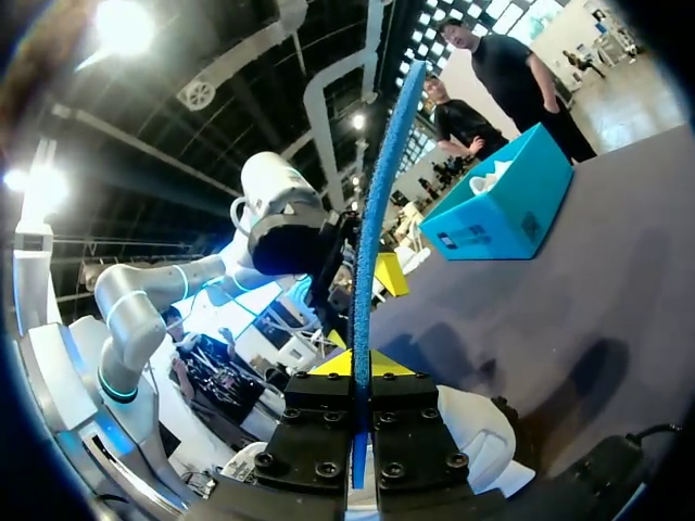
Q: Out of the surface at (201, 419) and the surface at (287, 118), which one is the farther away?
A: The surface at (287, 118).
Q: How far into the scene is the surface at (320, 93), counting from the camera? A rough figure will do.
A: 4.3 m.
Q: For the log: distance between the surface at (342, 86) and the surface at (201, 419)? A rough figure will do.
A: 7.3 m.
